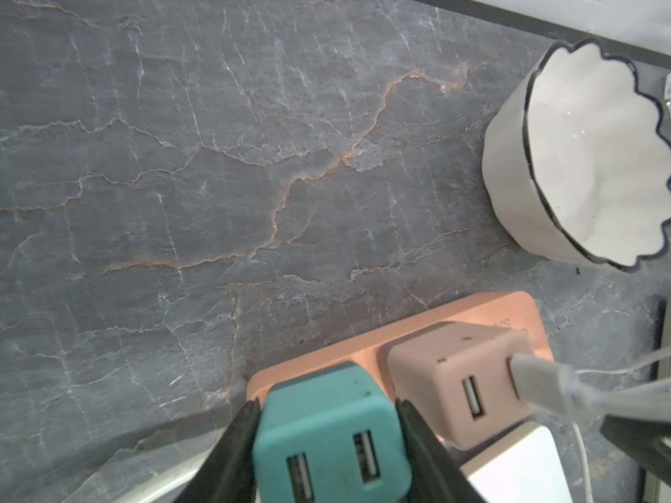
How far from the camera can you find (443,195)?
0.19 m

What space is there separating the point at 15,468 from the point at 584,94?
38.1cm

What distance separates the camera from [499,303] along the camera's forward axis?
15.1cm

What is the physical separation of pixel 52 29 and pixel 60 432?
174 mm

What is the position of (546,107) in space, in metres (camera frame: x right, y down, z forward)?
(0.160, -0.102, 0.220)

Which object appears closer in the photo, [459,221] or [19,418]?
[19,418]

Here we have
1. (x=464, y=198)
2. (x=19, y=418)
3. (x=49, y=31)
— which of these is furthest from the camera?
(x=464, y=198)

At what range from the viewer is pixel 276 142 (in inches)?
6.32

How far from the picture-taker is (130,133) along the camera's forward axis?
0.14 metres

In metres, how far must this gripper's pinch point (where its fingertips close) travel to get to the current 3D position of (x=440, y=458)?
0.04

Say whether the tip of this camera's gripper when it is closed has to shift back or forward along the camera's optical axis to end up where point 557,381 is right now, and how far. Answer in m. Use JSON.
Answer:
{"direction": "back", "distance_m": 0.017}

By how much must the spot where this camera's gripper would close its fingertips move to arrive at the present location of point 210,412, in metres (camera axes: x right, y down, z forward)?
(-0.057, 0.022, 0.039)

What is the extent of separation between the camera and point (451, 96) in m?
0.21

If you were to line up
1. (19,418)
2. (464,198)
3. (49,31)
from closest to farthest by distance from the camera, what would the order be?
(19,418)
(49,31)
(464,198)

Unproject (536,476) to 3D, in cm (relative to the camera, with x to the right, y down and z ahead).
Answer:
(12.2, 12.9, 17.4)

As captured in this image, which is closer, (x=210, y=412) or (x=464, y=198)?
(x=210, y=412)

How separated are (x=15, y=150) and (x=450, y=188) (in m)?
0.23

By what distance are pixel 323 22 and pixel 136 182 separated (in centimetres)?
14.5

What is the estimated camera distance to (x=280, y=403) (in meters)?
0.08

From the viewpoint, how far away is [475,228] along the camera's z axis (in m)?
0.20

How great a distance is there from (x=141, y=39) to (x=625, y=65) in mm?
303

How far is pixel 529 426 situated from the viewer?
0.18 meters

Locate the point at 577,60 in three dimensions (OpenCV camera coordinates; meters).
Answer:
(0.159, -0.118, 0.193)

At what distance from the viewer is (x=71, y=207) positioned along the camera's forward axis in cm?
12.5

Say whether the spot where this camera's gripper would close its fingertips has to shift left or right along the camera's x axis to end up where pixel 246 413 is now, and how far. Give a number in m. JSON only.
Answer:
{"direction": "left", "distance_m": 0.021}

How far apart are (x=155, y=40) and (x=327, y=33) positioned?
0.327 feet
